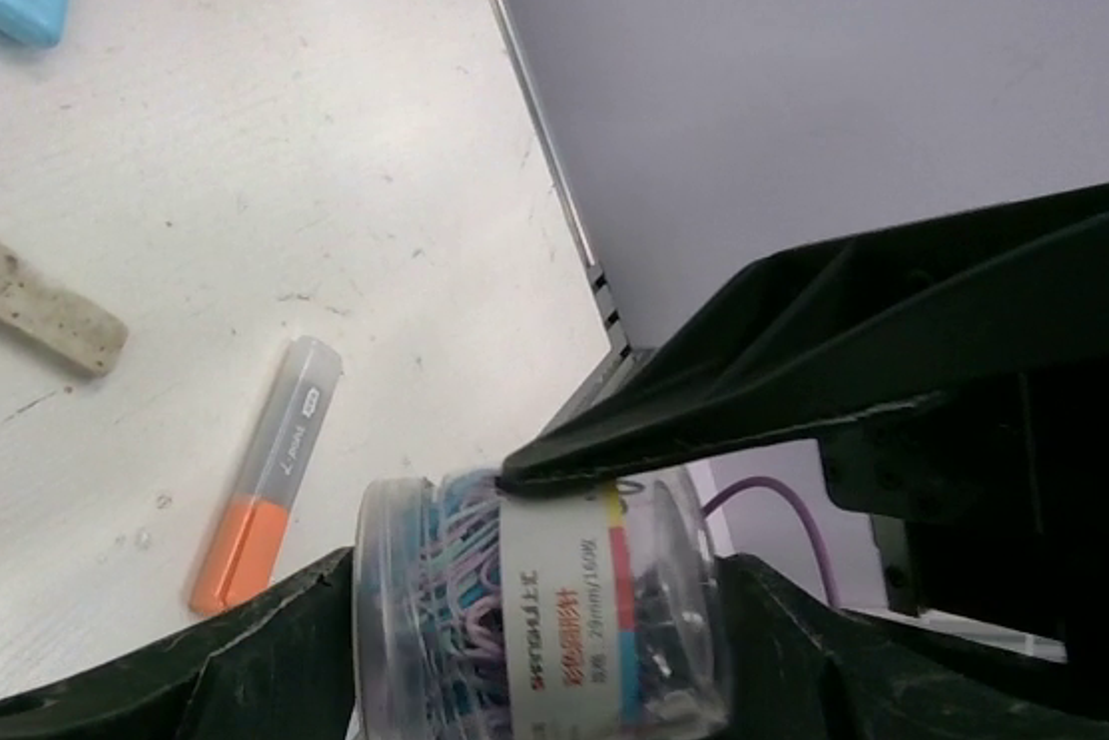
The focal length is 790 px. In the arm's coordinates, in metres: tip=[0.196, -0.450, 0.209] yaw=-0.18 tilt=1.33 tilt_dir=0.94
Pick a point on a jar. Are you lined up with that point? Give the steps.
Jar: pixel (539, 637)
Where the gripper would land if it went straight down: (543, 568)
Offset right in the picture ≈ -0.022 m
Offset up in the picture ≈ -0.012 m
Picture right, in the arm's axes = (cos(yaw), sin(yaw)) = (cos(-0.18), sin(-0.18)) = (0.984, -0.179)
Picture up, in the arm's axes = (-sin(yaw), cos(yaw)) = (0.179, 0.984)
Move = offset right · picture right + offset up · picture up = -0.022 · (0.984, -0.179) + (-0.012) · (0.179, 0.984) = (-0.024, -0.008) m
Goal = tip + move = (0.196, -0.450) + (-0.024, -0.008) = (0.172, -0.458) m
Length of the move = √((-0.024)² + (-0.008)²) = 0.025 m
Lined up (within 0.02 m)? 0.025 ≥ 0.02, so no
